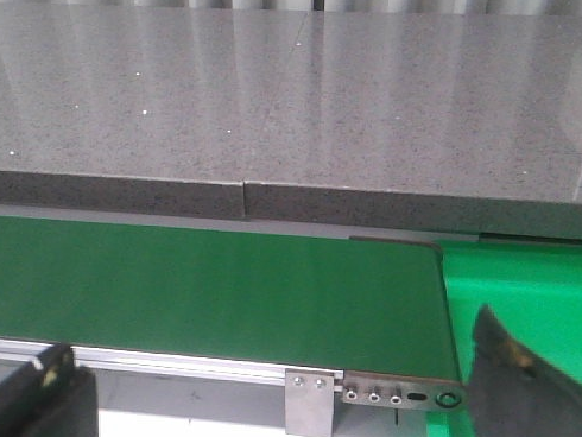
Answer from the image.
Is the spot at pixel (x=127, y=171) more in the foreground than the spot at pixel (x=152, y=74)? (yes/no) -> Yes.
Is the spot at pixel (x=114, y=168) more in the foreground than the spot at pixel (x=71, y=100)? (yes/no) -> Yes.
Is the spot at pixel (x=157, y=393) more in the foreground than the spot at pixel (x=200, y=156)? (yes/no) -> Yes.
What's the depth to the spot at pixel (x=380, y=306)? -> Roughly 44.5 centimeters.
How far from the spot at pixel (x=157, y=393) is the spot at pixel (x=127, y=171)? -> Roughly 21.9 centimeters.
